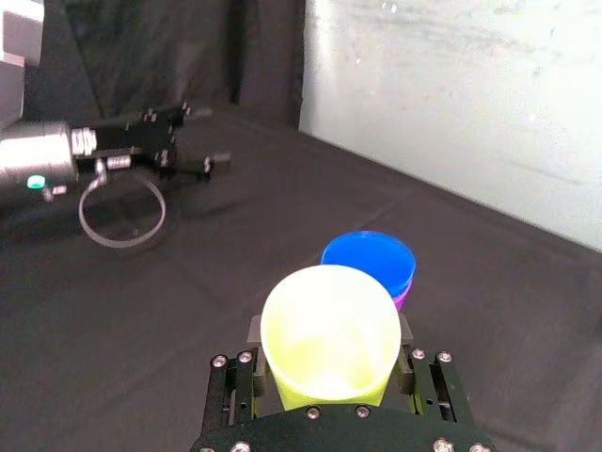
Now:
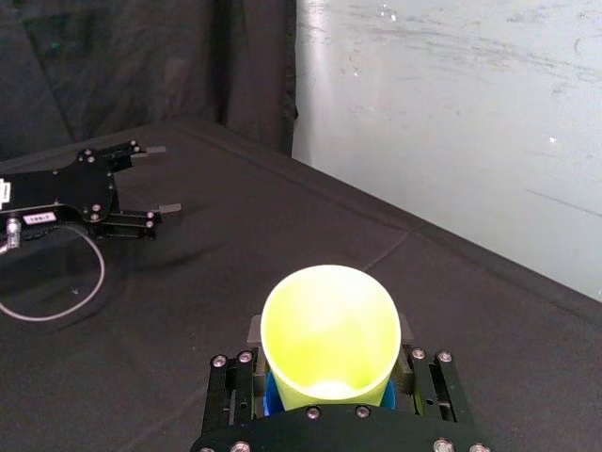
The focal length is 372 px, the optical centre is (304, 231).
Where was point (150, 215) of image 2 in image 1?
[206, 162]
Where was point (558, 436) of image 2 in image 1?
[527, 320]
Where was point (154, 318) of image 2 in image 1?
[206, 250]
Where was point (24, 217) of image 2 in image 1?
[108, 160]
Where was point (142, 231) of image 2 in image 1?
[199, 175]
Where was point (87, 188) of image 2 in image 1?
[154, 140]
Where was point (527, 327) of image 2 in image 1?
[507, 254]
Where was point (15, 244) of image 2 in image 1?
[104, 181]
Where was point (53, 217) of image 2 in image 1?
[128, 161]
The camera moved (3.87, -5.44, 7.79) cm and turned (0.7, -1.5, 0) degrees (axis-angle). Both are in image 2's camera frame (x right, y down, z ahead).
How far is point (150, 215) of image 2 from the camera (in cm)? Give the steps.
In image 1: (206, 162)
Lens distortion: small
With the camera's turn undone = (206, 162) rotated by (-0.7, 1.5, 0) degrees = (217, 167)
Parallax in x = 217 - 150 = 67 px
Pixels from centre = 217 - 304 = -87 px
Depth = (focal length · move right - pixels from centre · move ahead) / parallax = (372 · 3.87 - (-87) · 7.79) / 67 = (1439.64 - (-677.73)) / 67 = 2117.37 / 67 = 31.6 cm
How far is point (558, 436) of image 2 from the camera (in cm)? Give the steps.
In image 1: (527, 320)
Lens distortion: small
With the camera's turn undone = (527, 320) rotated by (-0.7, 1.5, 0) degrees = (541, 326)
Parallax in y = 326 - 436 = -110 px
Pixels from centre = 326 - 231 = 95 px
Depth = (focal length · move down - pixels from centre · move ahead) / parallax = (372 · (-5.44) - 95 · 7.79) / (-110) = (-2023.68 - 740.05) / (-110) = -2763.73 / (-110) = 25.1 cm
